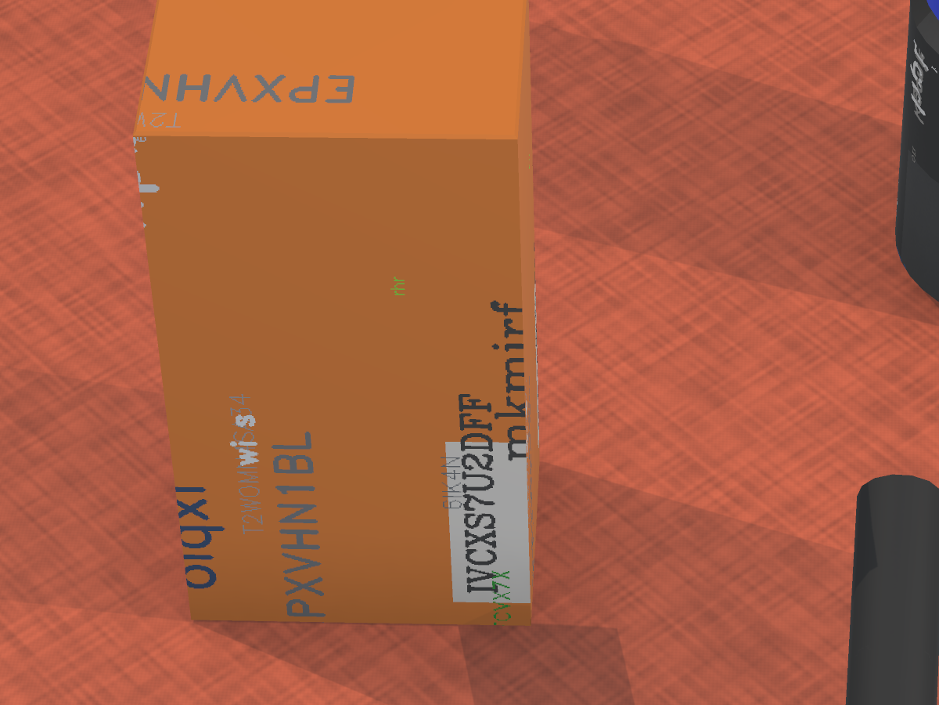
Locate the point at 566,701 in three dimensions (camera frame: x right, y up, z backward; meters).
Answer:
(0.025, -0.092, -0.981)

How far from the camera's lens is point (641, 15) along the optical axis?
118.8 centimetres

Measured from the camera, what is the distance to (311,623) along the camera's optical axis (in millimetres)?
1003

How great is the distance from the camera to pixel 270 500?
971 millimetres

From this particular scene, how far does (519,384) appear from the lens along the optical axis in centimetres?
93.7

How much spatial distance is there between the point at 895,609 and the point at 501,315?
0.395 feet

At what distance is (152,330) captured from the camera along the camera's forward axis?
108.9cm

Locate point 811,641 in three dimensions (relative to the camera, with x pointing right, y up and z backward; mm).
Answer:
(91, -77, -994)

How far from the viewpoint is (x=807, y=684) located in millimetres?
983

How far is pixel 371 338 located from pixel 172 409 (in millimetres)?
58

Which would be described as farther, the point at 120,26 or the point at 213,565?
the point at 120,26

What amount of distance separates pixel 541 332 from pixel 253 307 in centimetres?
17.6

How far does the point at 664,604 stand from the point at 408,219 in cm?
15.9

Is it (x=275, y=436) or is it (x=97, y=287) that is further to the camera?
(x=97, y=287)

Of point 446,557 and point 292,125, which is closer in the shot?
point 292,125

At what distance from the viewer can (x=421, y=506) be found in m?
0.970

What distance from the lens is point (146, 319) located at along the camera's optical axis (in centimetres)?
109.2
